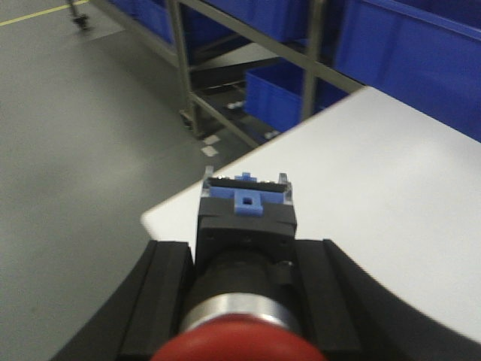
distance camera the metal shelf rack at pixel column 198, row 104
about 159.7 cm

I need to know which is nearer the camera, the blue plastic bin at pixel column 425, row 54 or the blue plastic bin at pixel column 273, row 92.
the blue plastic bin at pixel column 425, row 54

